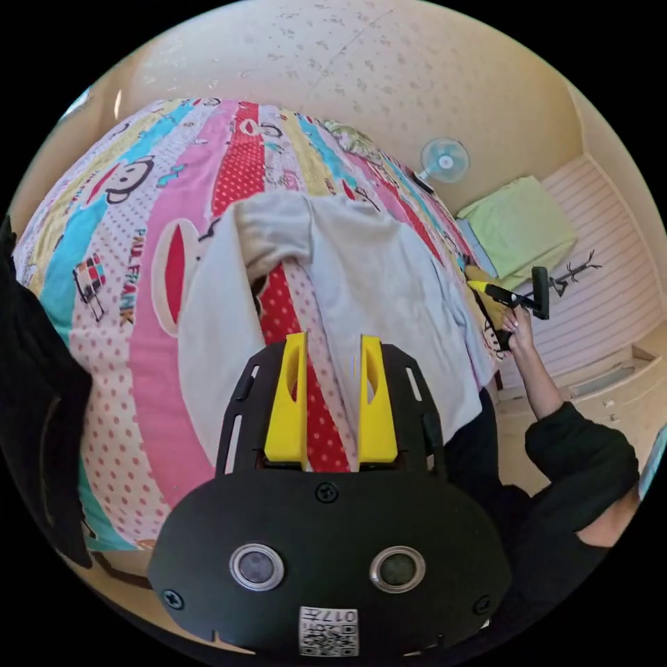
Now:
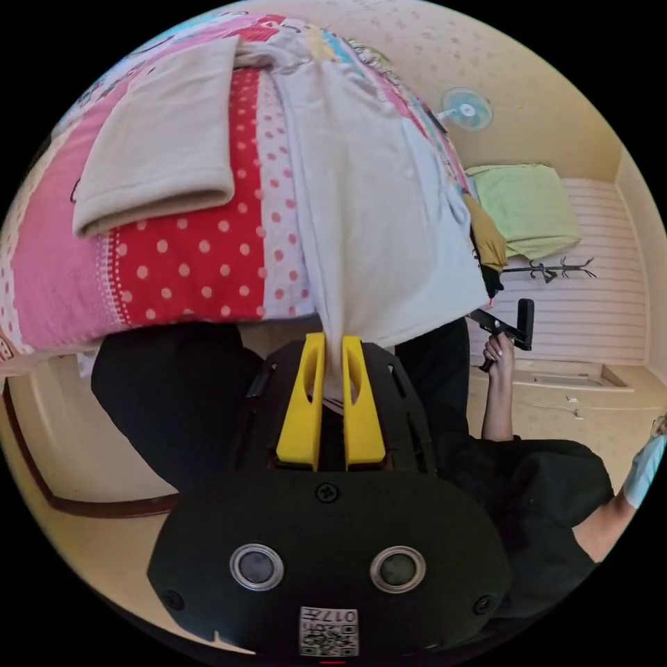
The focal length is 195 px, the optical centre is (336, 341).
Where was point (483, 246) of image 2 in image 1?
[494, 313]
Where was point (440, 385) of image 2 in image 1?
[473, 463]
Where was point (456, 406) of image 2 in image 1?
[489, 475]
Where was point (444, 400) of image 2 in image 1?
[478, 473]
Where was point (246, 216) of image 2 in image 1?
[339, 464]
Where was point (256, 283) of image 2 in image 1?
hidden
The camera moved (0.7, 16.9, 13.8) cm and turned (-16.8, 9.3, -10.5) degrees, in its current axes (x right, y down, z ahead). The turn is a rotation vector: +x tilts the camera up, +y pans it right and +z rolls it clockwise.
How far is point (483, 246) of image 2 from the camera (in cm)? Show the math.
Match in image 1: (494, 313)
Lens distortion: too large to triangulate
Depth by eye ~ 60.4 cm
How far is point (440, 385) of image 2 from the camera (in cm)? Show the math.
Match in image 1: (473, 463)
Lens distortion: too large to triangulate
Depth by eye ~ 45.6 cm
